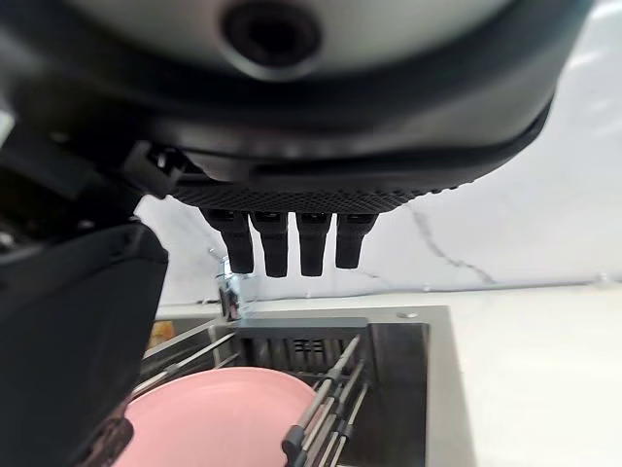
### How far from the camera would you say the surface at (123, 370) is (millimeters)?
65 millimetres or so.

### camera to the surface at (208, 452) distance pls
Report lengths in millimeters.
It's roughly 241 millimetres from the lens.

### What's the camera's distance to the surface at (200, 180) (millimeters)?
Close to 75 millimetres.

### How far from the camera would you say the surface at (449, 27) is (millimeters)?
38 millimetres.

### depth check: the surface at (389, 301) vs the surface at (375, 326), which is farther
The surface at (389, 301) sits farther back.

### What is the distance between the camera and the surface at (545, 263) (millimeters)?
Around 405 millimetres.

